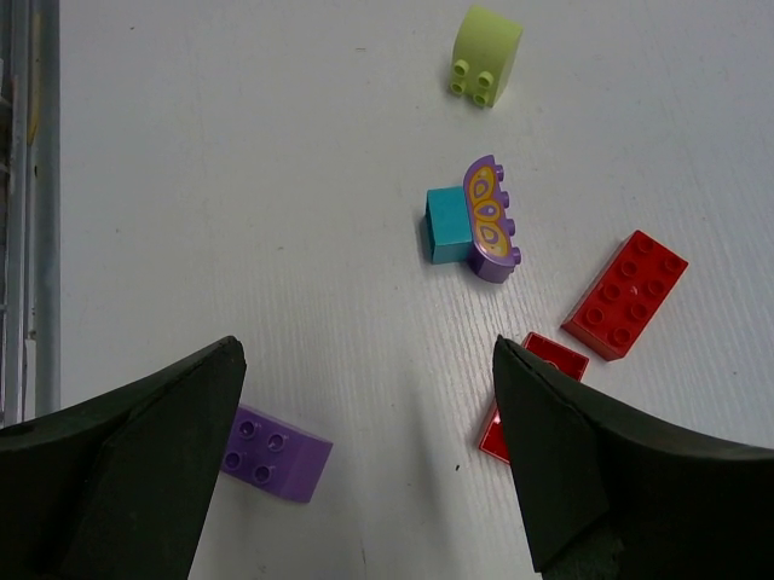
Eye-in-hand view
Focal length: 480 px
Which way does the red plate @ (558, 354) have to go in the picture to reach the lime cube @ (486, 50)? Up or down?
up
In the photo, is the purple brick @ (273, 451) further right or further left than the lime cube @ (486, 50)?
left
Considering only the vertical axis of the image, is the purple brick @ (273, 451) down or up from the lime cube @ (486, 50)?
down
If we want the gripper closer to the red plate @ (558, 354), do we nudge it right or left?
right
